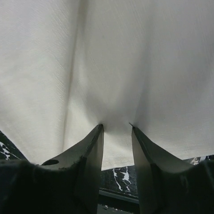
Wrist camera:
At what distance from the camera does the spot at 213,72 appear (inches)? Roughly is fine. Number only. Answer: 4
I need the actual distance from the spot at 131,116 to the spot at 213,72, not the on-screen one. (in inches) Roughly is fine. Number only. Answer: 3
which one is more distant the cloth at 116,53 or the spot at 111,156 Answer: spot at 111,156
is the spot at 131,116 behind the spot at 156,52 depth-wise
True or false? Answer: true
